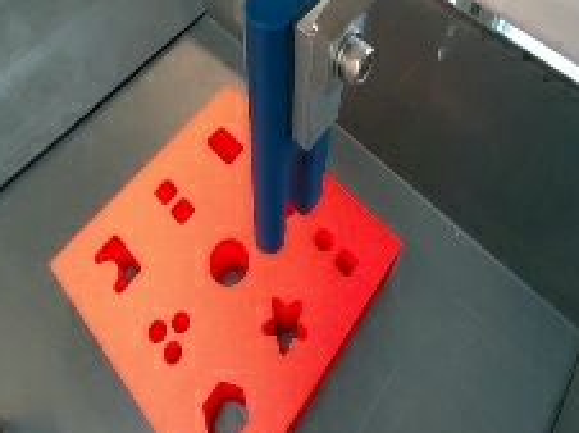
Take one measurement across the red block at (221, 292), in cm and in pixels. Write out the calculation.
True span ≈ 22.8 cm
Opposite edges: (120, 192), (316, 387)
Span in the image = sqrt((316 - 120)^2 + (387 - 192)^2) = 276 px
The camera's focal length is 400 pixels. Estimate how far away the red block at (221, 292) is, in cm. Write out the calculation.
Distance = focal length * true span / span in the image = 400 * 22.8 / 276 = 33.0 cm
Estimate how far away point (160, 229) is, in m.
0.373
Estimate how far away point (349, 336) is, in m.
0.354
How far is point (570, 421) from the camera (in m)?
0.331
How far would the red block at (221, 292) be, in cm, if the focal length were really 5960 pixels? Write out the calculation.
Distance = focal length * true span / span in the image = 5960 * 22.8 / 276 = 492.3 cm
